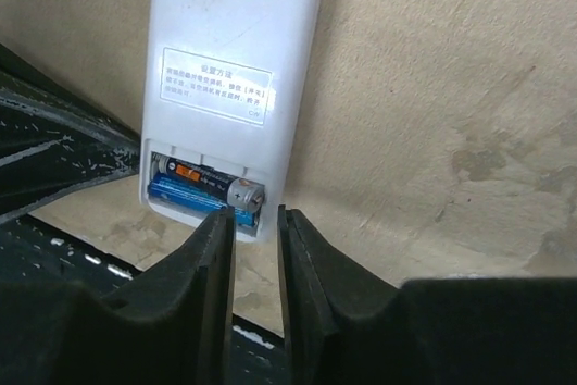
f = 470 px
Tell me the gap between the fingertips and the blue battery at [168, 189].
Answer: around 44 millimetres
